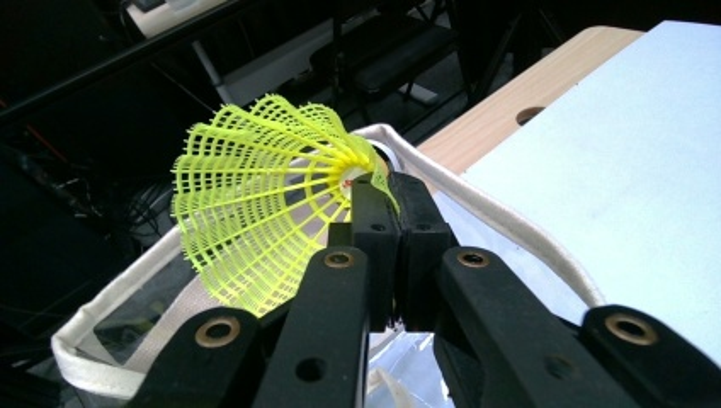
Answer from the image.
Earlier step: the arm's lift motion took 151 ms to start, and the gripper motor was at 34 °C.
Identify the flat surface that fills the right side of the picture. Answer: It is a tabletop with a pale blue-white top and a wood-toned strip along it.
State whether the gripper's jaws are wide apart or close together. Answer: Close together
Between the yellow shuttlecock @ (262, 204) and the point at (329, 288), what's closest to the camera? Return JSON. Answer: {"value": "point at (329, 288)"}
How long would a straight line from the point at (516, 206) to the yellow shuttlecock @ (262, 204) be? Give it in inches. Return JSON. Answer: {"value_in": 11.4}
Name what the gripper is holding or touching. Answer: The gripper is holding a yellow shuttlecock by part of its mesh skirt.
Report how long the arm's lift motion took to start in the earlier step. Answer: The lift motion took 151 ms to start.
